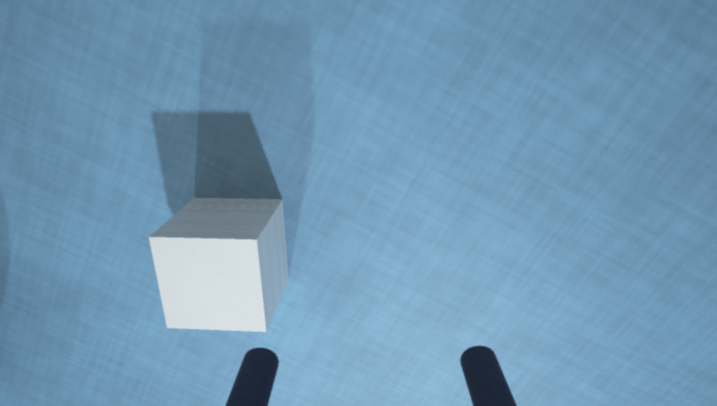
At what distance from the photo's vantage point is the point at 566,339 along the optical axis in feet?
0.86

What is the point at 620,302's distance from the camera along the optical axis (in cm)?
24.9

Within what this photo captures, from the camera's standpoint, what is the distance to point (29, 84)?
22.8cm

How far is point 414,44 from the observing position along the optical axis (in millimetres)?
207

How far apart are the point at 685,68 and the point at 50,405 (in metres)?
0.43

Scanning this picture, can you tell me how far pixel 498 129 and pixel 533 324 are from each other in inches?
4.63

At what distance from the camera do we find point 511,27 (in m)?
0.20

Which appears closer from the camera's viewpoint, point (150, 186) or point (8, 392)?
point (150, 186)

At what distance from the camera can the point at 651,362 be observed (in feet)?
0.86

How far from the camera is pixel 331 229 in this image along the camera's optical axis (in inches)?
9.67

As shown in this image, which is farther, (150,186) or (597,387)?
(597,387)

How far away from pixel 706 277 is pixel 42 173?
0.36 meters

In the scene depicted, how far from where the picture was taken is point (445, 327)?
0.866 ft

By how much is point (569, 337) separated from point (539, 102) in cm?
13.9

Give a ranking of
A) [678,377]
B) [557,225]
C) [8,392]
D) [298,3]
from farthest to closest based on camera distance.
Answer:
[8,392] > [678,377] > [557,225] > [298,3]

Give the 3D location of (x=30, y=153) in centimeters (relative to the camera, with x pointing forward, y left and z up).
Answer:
(24.2, 17.7, 2.7)

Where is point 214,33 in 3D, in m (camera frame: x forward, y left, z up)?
(0.212, 0.068, 0.080)
